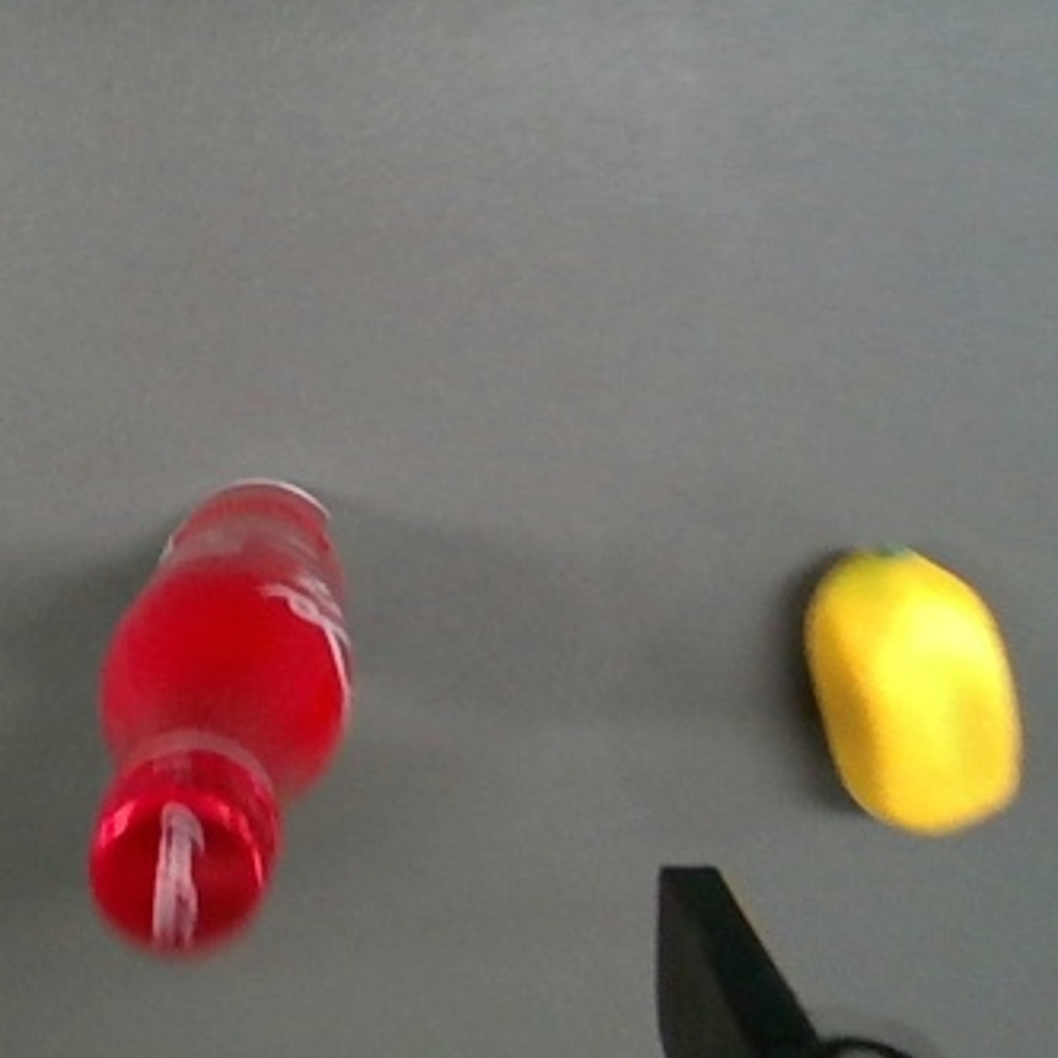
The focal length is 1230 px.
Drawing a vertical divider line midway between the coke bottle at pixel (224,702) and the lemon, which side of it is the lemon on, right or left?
right

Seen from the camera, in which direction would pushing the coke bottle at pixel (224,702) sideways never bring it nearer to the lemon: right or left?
left

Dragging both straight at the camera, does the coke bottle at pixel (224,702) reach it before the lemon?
yes

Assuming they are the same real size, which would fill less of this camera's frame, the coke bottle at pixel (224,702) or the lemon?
the lemon

